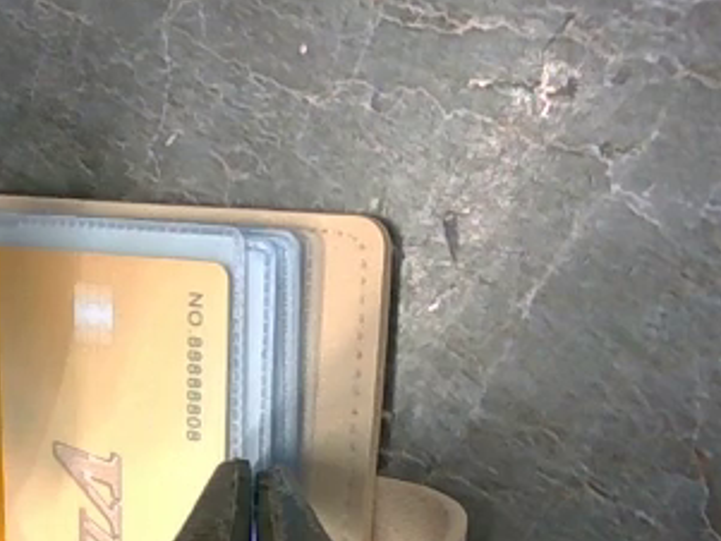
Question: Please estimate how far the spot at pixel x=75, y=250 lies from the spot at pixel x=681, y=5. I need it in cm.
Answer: Approx. 10.2cm.

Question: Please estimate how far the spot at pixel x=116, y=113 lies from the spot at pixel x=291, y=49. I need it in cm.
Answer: Approx. 3.7cm.

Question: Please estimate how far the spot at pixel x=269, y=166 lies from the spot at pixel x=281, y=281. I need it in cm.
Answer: Approx. 2.0cm.

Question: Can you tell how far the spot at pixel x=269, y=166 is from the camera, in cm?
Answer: Approx. 15.5cm.

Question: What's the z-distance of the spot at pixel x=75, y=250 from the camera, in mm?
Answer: Approx. 164mm.

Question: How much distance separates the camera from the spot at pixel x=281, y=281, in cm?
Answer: Approx. 14.8cm.

